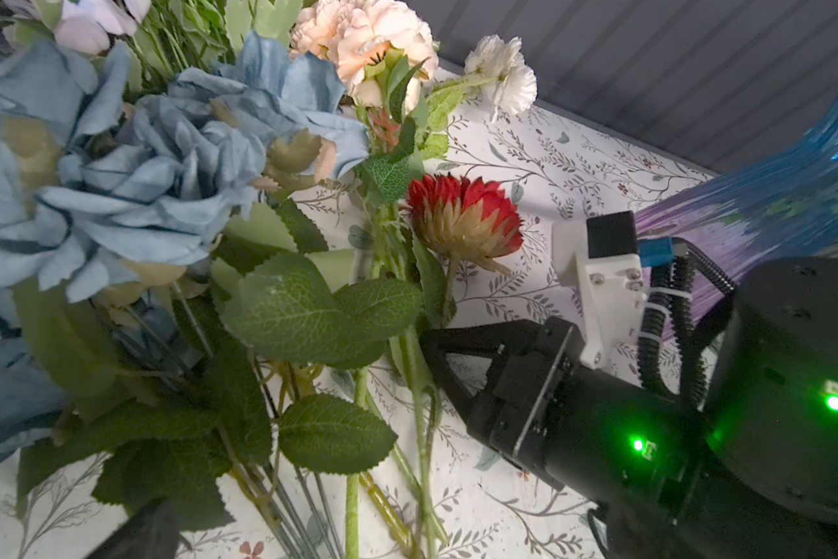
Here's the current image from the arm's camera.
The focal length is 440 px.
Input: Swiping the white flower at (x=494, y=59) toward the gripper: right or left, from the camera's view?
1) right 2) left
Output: 2
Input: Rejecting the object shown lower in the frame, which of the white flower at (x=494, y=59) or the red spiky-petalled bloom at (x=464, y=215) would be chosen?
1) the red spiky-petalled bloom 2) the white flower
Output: 2
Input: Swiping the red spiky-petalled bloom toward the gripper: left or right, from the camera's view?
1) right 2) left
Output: 2
